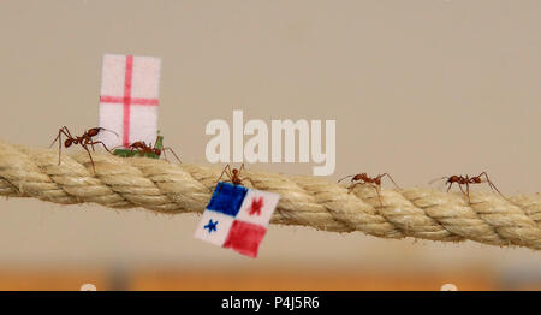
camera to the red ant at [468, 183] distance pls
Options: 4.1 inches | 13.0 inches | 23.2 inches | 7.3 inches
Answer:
7.3 inches
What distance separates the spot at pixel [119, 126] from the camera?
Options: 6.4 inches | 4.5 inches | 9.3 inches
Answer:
6.4 inches
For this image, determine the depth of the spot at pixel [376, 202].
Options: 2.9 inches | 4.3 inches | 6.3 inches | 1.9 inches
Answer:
6.3 inches
